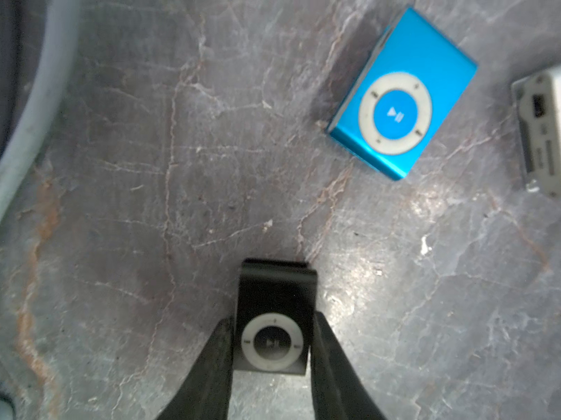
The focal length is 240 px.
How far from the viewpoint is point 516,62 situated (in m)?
0.08

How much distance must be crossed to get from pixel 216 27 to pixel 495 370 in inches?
6.75

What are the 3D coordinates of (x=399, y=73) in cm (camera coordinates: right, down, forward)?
(3.5, -3.8, 7.1)

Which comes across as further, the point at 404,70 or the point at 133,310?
the point at 133,310

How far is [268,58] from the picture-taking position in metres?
0.08

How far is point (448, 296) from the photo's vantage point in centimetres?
10.1

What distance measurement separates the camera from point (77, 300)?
9.2 cm

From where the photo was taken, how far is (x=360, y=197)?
0.09 meters

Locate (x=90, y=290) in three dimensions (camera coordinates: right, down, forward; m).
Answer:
(-0.077, 0.030, 0.092)

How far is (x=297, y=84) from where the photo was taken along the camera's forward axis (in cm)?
8.1

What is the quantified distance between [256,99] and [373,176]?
50 mm

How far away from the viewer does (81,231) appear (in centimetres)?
8.7

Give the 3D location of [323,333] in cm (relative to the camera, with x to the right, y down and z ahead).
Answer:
(1.5, 4.0, 8.3)

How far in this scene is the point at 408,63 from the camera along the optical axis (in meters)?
0.07

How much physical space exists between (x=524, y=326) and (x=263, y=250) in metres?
0.12

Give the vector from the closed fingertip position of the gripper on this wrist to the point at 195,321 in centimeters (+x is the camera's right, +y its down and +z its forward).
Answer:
(-3.2, -0.5, 0.1)

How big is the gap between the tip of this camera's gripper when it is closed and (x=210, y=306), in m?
0.03

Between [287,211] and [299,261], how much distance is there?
0.02 metres

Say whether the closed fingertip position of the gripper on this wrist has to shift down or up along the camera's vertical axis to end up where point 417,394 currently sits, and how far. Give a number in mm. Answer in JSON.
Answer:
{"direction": "down", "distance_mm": 29}

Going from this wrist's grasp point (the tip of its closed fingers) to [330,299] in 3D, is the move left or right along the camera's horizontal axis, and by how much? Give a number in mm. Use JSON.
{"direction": "right", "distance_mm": 24}

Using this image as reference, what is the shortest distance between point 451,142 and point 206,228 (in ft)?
0.31

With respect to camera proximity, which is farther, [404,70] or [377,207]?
[377,207]

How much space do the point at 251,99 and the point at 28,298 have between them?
116mm

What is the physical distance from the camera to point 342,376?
6.7cm
